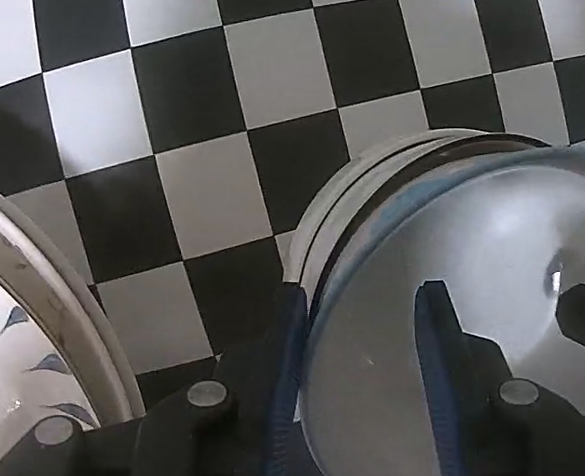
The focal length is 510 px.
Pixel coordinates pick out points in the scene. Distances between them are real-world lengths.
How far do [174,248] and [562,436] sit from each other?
15.3 centimetres

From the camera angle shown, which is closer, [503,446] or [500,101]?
[503,446]

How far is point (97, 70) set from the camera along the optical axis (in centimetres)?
17.2

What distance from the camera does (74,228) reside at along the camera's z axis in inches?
7.14

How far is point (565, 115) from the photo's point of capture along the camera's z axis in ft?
0.68

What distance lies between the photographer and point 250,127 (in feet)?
0.61

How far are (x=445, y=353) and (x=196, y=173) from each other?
0.12m

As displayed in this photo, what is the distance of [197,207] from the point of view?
0.19m

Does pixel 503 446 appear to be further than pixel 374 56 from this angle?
No

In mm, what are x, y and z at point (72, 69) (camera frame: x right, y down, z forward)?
(-83, -59, 170)

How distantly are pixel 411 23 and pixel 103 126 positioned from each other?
127mm

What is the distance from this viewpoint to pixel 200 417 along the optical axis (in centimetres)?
7.9

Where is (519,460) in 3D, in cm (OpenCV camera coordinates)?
(3.4, 3.6, 7.0)

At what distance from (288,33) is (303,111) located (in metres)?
0.03

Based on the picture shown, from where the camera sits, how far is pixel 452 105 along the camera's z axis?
196mm

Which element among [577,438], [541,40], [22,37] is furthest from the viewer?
[541,40]

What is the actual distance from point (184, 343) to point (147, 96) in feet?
0.31

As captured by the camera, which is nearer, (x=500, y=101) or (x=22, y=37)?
(x=22, y=37)

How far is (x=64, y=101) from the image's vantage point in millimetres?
172

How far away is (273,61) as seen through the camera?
0.18m

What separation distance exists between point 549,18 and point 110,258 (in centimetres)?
21.6

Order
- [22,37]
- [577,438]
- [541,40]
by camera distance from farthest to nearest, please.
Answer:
[541,40] > [22,37] > [577,438]

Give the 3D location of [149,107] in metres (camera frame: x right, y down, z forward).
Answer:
(-0.053, -0.046, 0.178)
